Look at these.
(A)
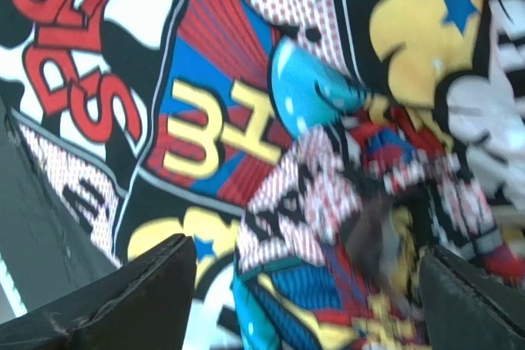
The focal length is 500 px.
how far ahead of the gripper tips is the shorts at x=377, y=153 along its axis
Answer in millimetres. 61
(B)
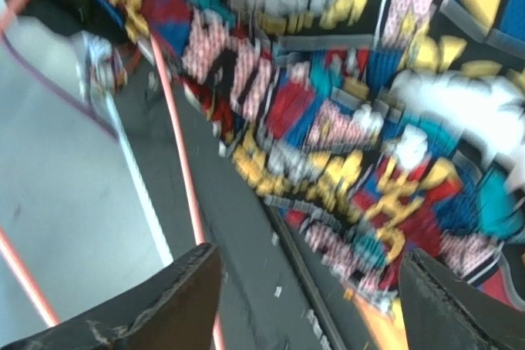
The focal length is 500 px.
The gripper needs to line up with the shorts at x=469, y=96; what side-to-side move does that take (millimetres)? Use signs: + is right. 102
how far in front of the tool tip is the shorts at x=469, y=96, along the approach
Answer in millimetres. 166
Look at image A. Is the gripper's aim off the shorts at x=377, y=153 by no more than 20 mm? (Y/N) N
